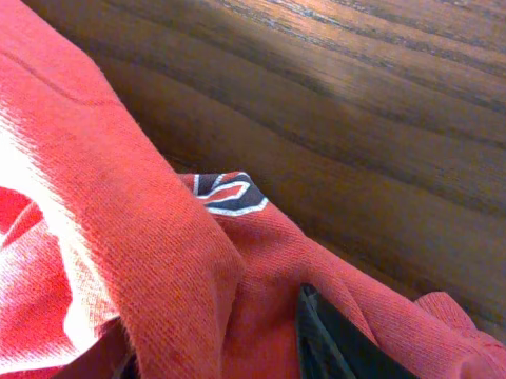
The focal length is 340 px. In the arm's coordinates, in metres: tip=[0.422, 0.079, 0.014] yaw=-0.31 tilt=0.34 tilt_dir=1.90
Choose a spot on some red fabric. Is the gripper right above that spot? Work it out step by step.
Red fabric: pixel (23, 274)
Going straight down, the gripper lands at: (229, 313)
Error right in the picture ≈ -0.061 m
Error up in the picture ≈ 0.008 m
Picture right, in the arm's axes = (cos(yaw), sin(yaw)) = (cos(-0.31), sin(-0.31)) = (0.952, -0.305)
Picture up, in the arm's axes = (-sin(yaw), cos(yaw)) = (0.305, 0.952)
Move = error right * picture right + error up * picture up = -0.061 * (0.952, -0.305) + 0.008 * (0.305, 0.952) = (-0.056, 0.026) m
Goal = tip + move = (0.422, 0.079) + (-0.056, 0.026) = (0.366, 0.105) m
Distance to move = sqrt((-0.056)^2 + 0.026^2) = 0.062 m
Lined up (within 0.02 m)? 0.062 >= 0.02, so no
